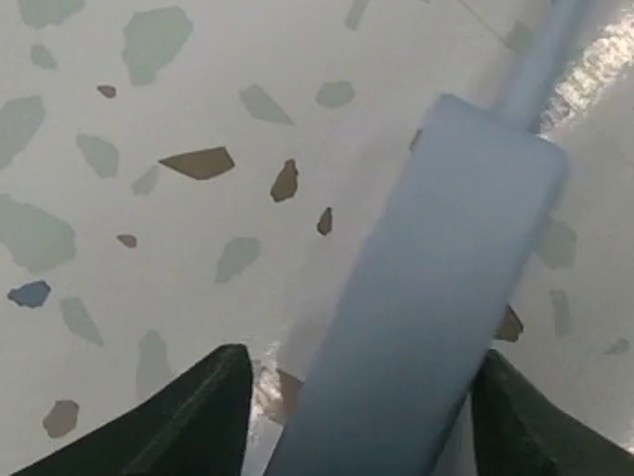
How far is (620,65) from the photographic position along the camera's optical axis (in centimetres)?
15.9

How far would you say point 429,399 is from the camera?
125 millimetres

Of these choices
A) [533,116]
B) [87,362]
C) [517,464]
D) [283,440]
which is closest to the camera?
[517,464]

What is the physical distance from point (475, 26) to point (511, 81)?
1.6cm

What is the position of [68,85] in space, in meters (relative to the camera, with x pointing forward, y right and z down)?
(0.189, -0.062, -0.039)

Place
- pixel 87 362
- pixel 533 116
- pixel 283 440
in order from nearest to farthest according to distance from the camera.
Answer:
pixel 283 440 → pixel 533 116 → pixel 87 362

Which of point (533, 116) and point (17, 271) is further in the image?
point (17, 271)

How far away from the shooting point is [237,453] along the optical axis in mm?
135

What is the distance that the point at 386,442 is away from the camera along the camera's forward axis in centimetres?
12.6

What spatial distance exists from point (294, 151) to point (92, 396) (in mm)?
77

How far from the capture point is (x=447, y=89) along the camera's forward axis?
0.168 metres

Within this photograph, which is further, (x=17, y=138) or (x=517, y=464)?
(x=17, y=138)

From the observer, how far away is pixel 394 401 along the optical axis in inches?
4.97

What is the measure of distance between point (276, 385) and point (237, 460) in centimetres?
3.7

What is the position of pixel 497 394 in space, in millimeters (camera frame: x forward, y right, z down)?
(112, 29, 25)

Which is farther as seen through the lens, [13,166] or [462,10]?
[13,166]

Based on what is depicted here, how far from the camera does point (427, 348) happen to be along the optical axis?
125 millimetres

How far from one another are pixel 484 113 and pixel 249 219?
7.0cm

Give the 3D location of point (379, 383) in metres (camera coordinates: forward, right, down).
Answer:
(0.127, 0.011, 0.026)

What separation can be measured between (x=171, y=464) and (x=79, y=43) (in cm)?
13.0

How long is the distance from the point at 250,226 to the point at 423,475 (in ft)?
0.247

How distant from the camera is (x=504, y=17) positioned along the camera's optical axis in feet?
0.545

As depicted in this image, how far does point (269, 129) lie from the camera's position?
0.177 m
